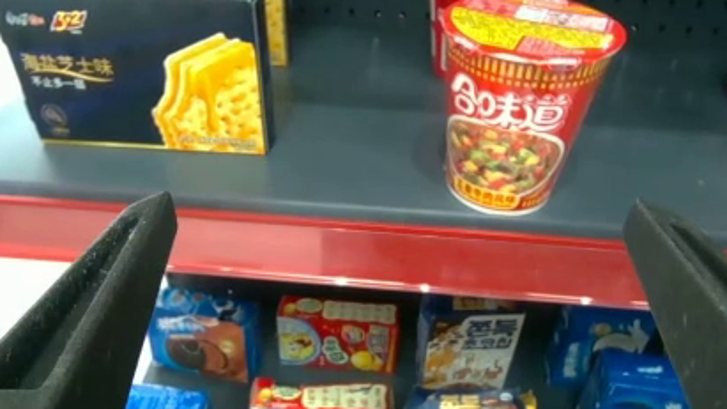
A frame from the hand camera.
How far into the scene is pixel column 218, row 351, counting from the camera?
A: 26in B: 18in C: 39in
A: 26in
Between pixel column 122, row 296 and pixel column 669, row 103, how far is it?
A: 18in B: 85in C: 8in D: 39in
A: 18in
Which lies at the greater depth: pixel column 122, row 296 or pixel column 669, row 103?
A: pixel column 669, row 103 B: pixel column 122, row 296
A: pixel column 669, row 103
